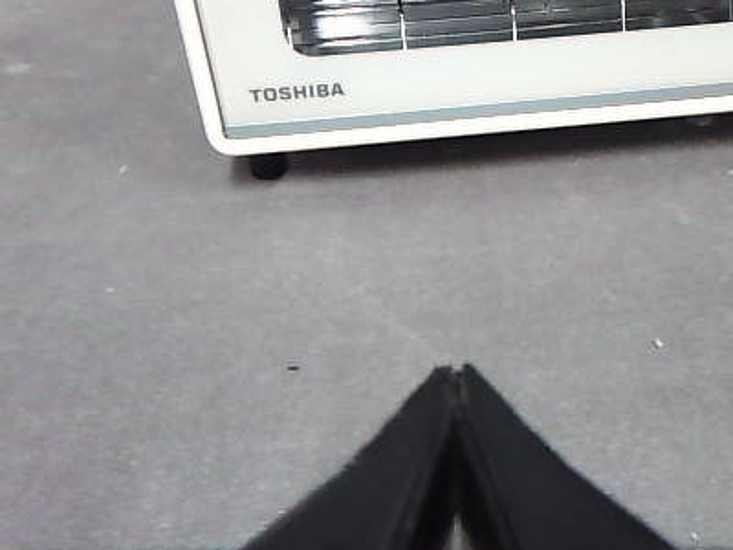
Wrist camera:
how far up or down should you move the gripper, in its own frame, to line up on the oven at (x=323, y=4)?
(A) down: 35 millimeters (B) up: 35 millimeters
B
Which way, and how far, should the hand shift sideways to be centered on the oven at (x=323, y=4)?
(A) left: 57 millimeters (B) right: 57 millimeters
A
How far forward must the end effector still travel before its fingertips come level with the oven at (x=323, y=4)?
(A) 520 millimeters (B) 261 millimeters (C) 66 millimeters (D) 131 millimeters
B
